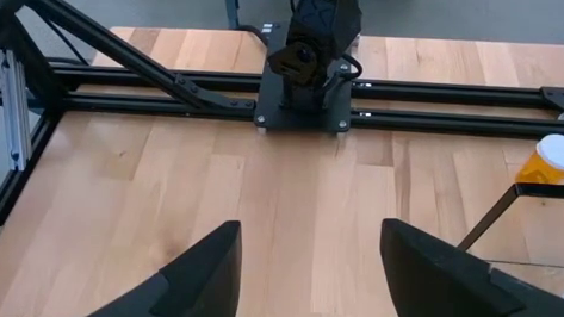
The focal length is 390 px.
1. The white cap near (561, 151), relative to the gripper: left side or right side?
right
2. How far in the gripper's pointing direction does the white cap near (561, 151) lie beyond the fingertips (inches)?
11.6
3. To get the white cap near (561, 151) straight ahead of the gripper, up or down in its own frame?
down
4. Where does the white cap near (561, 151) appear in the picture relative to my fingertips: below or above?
above
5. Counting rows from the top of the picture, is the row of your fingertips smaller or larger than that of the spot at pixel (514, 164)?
larger
